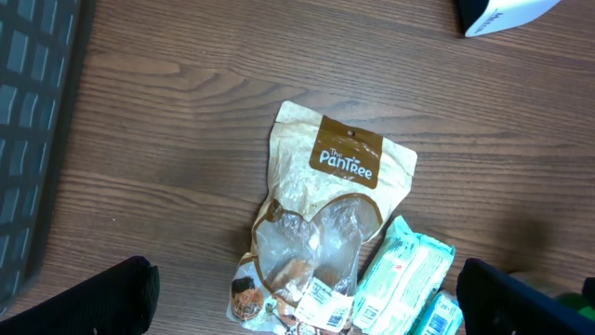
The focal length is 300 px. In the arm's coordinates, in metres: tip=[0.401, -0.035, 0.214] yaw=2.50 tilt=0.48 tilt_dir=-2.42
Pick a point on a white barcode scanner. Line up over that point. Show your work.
White barcode scanner: at (488, 15)
Where the gripper would land: (276, 205)
Offset right in the picture ≈ 0.202 m
Offset up in the picture ≈ 0.183 m
Picture right, in the arm's axes = (cos(yaw), sin(yaw)) = (cos(2.50), sin(2.50)) = (-0.801, 0.598)
Picture up, in the arm's axes = (-sin(yaw), cos(yaw)) = (-0.598, -0.801)
Move = offset right × picture right + offset up × picture up = 0.202 × (-0.801, 0.598) + 0.183 × (-0.598, -0.801) = (-0.271, -0.026) m
Goal = tip + move = (0.401, -0.035) + (-0.271, -0.026) = (0.130, -0.061) m
Distance to move = √((-0.271)² + (-0.026)²) = 0.272 m
Already lined up (within 0.02 m)? 0.272 ≥ 0.02, so no
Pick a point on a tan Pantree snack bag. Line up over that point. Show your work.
Tan Pantree snack bag: at (341, 170)
Where the gripper would land: (276, 205)
Offset right in the picture ≈ 0.061 m
Offset up in the picture ≈ 0.033 m
Picture right, in the arm's axes = (cos(yaw), sin(yaw)) = (cos(2.50), sin(2.50)) = (-0.801, 0.598)
Picture up, in the arm's axes = (-sin(yaw), cos(yaw)) = (-0.598, -0.801)
Move = offset right × picture right + offset up × picture up = 0.061 × (-0.801, 0.598) + 0.033 × (-0.598, -0.801) = (-0.069, 0.010) m
Goal = tip + move = (0.401, -0.035) + (-0.069, 0.010) = (0.332, -0.025) m
Distance to move = √((-0.069)² + 0.010²) = 0.070 m
Already lined up (within 0.02 m)? 0.070 ≥ 0.02, so no
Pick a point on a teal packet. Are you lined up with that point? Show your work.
Teal packet: at (412, 261)
Where the gripper would land: (276, 205)
Offset right in the picture ≈ 0.136 m
Offset up in the picture ≈ -0.057 m
Picture right, in the arm's axes = (cos(yaw), sin(yaw)) = (cos(2.50), sin(2.50)) = (-0.801, 0.598)
Picture up, in the arm's axes = (-sin(yaw), cos(yaw)) = (-0.598, -0.801)
Move = offset right × picture right + offset up × picture up = 0.136 × (-0.801, 0.598) + (-0.057) × (-0.598, -0.801) = (-0.075, 0.127) m
Goal = tip + move = (0.401, -0.035) + (-0.075, 0.127) = (0.326, 0.092) m
Distance to move = √((-0.075)² + 0.127²) = 0.147 m
Lined up (within 0.02 m)? 0.147 ≥ 0.02, so no
